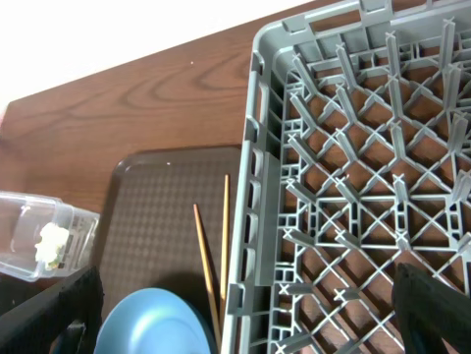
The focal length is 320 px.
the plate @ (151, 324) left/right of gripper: Left.
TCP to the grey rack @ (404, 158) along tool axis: 26.6 centimetres.
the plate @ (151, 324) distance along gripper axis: 25.3 centimetres.
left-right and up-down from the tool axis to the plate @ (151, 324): 14.4 centimetres to the left and 31.4 centimetres down.
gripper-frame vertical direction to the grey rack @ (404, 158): Down.
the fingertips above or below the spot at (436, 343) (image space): Above.
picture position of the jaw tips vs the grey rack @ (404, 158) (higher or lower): Lower.
